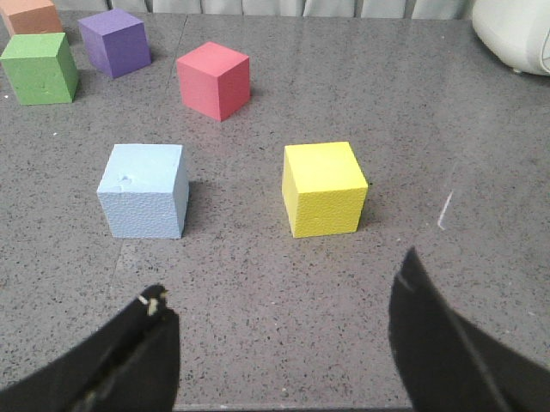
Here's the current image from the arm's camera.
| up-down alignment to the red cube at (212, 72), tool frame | up: 34 millimeters |
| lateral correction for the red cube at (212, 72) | left |
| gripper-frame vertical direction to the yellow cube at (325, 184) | down |
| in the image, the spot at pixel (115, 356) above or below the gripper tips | below |
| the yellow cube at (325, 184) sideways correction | right: 39 millimeters |
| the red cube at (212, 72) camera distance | 469 millimeters |
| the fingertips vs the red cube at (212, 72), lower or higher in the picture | lower |
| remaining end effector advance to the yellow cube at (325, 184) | 232 millimeters |
